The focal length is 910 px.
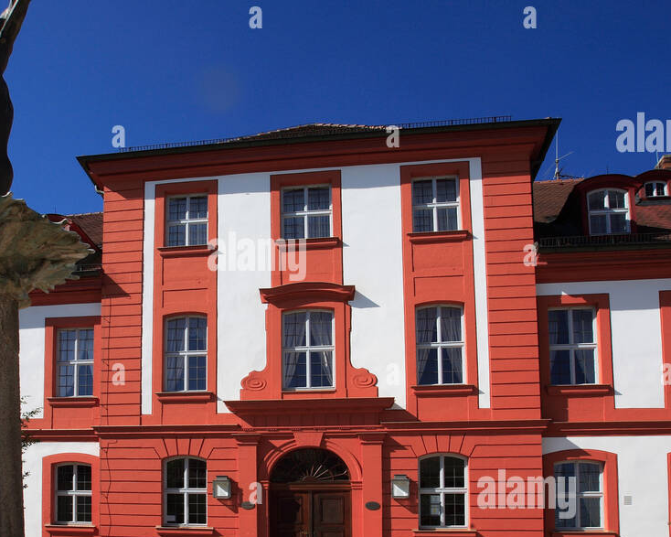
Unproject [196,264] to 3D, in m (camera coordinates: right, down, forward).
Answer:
(-3.35, -0.09, 21.76)

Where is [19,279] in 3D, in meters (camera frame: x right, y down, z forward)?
(-2.31, 0.08, 6.54)

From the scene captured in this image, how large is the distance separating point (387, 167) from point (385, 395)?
17.3ft

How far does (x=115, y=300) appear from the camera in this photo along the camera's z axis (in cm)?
2198

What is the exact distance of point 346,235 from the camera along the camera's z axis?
21.3 m

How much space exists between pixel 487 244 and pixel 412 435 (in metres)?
4.60

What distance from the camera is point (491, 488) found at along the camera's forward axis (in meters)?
19.8

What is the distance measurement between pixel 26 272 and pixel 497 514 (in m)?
15.1

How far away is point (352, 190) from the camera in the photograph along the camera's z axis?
21.5m

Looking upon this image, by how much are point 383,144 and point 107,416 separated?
30.0 feet

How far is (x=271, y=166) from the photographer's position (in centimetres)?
2176

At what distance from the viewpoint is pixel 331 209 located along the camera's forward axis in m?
21.6

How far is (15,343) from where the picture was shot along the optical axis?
6.41 m

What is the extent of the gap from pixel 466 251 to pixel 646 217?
5065 millimetres

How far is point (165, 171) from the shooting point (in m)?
22.3

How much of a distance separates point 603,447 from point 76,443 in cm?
1219

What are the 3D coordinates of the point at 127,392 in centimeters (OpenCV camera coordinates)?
(-496, 296, 2141)

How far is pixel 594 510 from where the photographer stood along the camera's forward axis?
65.6 feet
